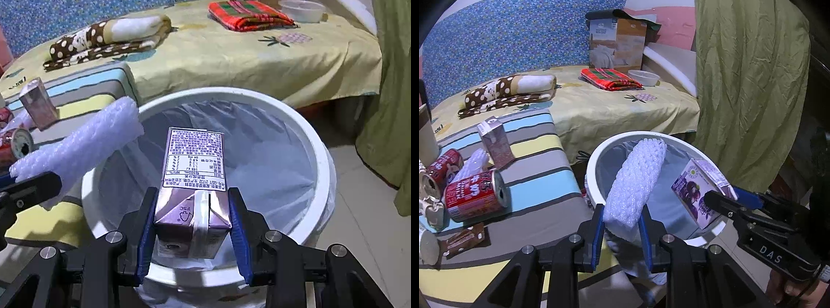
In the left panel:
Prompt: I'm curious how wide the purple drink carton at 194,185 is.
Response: ~0.033 metres

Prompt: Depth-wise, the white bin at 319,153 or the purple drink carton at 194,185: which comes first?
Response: the purple drink carton

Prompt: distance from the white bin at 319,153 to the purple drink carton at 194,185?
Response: ~0.142 metres

